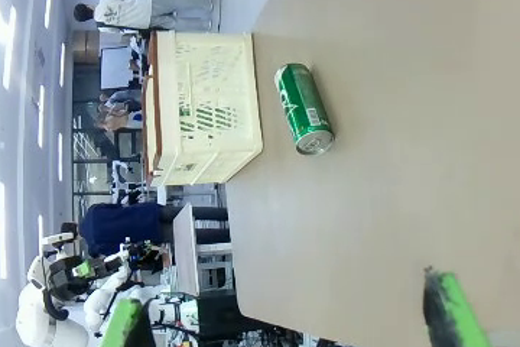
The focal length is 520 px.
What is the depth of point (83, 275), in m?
1.05
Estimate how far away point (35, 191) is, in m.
4.87
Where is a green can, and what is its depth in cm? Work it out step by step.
Position in the image: (304, 106)
Edge pixels: (289, 64), (319, 154)
Span in pixels = √((319 - 289)² + (154 - 64)²) = 95 px
True span ≈ 12.9 cm
Distance = focal length · true span / span in pixels = 520 · 12.9 / 95 = 70.6 cm
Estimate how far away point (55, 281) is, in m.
1.04
